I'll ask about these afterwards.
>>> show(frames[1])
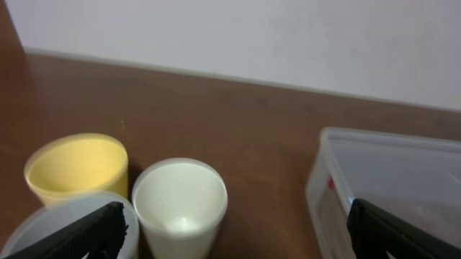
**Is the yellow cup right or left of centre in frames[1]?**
Left.

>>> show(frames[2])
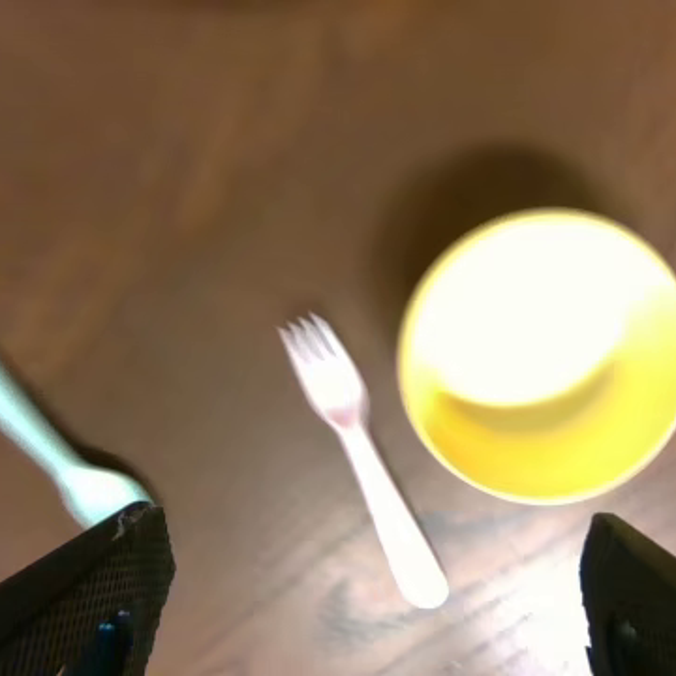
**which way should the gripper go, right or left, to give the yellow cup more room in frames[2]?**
Left.

